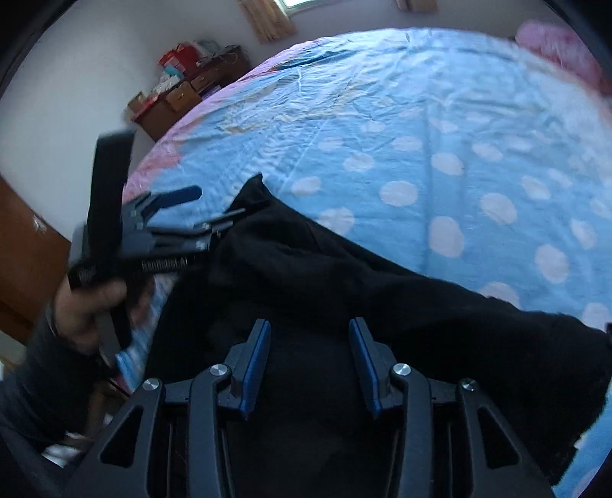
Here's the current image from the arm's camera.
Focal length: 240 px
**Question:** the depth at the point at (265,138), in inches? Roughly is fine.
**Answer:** 12

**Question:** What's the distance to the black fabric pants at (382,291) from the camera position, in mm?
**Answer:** 116

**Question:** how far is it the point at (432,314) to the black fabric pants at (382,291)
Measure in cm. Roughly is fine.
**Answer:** 3

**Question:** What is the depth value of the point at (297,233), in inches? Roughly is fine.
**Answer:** 6

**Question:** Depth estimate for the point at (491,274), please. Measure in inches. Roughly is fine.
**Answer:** 4

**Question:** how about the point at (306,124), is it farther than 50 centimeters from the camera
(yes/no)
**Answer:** no

